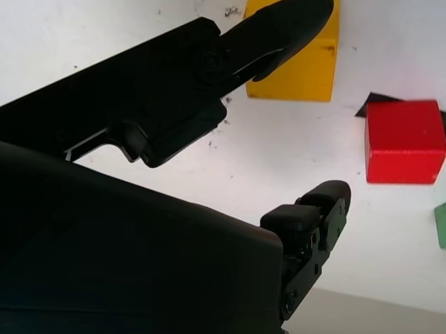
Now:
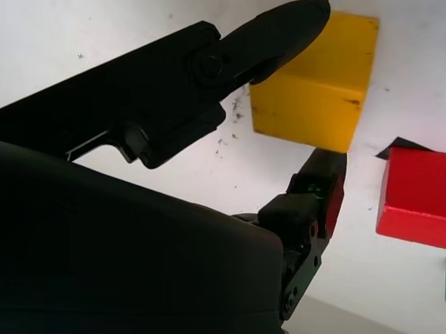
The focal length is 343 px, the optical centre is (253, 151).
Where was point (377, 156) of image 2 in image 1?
[356, 115]
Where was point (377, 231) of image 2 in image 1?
[368, 181]
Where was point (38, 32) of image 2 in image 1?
[31, 49]
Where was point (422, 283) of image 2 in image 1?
[416, 243]
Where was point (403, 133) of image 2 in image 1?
[375, 88]
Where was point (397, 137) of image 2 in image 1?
[371, 93]
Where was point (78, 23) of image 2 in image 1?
[70, 34]
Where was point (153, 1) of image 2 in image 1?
[141, 0]
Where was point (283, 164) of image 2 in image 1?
[274, 142]
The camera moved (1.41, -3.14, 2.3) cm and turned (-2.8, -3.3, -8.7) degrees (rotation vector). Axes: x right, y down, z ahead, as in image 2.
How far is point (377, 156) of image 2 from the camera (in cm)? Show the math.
Same point in image 1: (356, 115)
Lens distortion: small
Without the rotation = (356, 115) rotated by (2.8, 3.3, 8.7) degrees = (384, 115)
Parallax in y = 115 - 156 = -41 px
Pixels from centre = 115 - 151 = -36 px
Depth = (focal length × move down - pixels from centre × move ahead) / parallax = (343 × (-3.14) - (-36) × 2.3) / (-41) = (-1077.02 - (-82.8)) / (-41) = -994.22 / (-41) = 24.2 cm
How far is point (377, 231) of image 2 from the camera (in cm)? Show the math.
Same point in image 1: (368, 181)
Lens distortion: small
Without the rotation = (368, 181) rotated by (2.8, 3.3, 8.7) degrees = (385, 183)
Parallax in y = 183 - 231 = -48 px
Pixels from centre = 183 - 151 = 32 px
Depth = (focal length × move down - pixels from centre × move ahead) / parallax = (343 × (-3.14) - 32 × 2.3) / (-48) = (-1077.02 - 73.6) / (-48) = -1150.62 / (-48) = 24.0 cm
